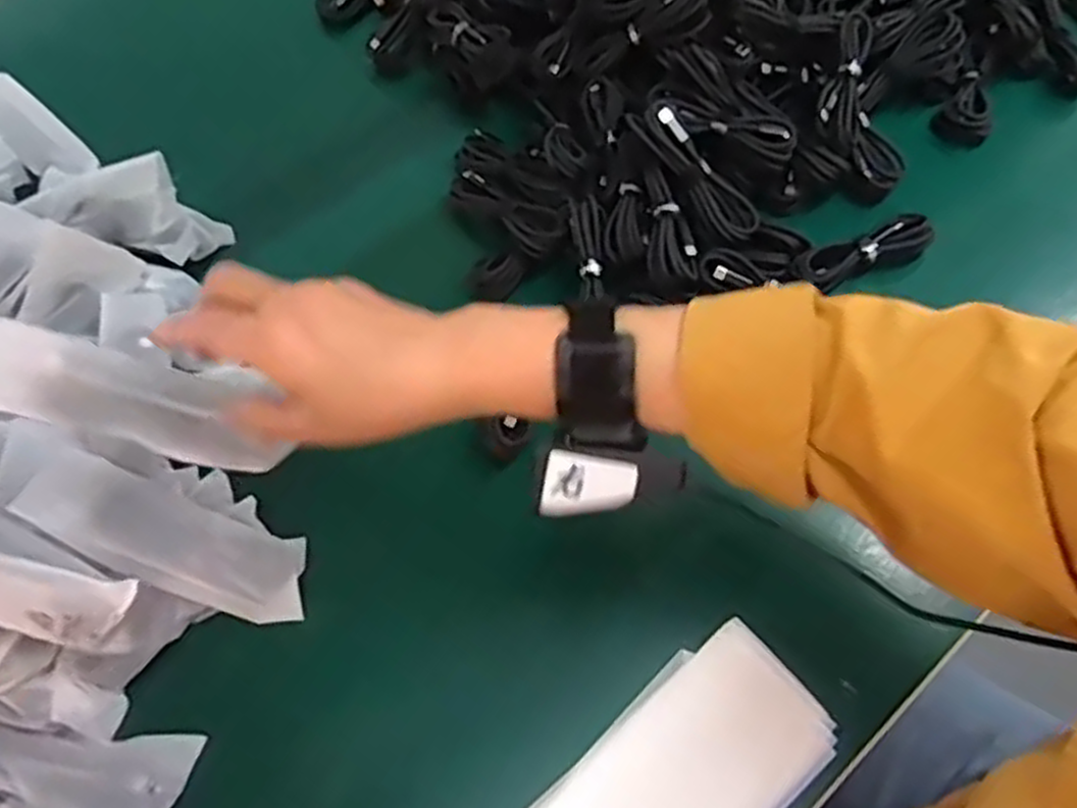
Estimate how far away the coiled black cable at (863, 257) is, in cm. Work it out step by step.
Opposite edges: (793, 279), (931, 225)
Real size ≈ 10.6 cm
Size in the image = √((931 - 793)² + (279 - 225)²) = 148 px
Focal length ≈ 790 px
Distance from the camera = focal length · real size / size in the image = 790 · 10.6 / 148 = 56.6 cm
